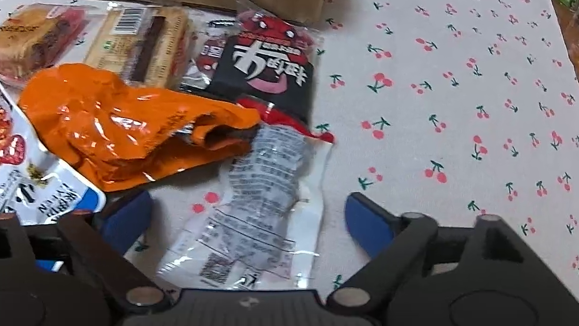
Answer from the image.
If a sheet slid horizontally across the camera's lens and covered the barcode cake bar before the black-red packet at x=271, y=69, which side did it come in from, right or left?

Left.

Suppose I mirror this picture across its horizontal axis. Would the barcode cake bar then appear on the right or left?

Left.

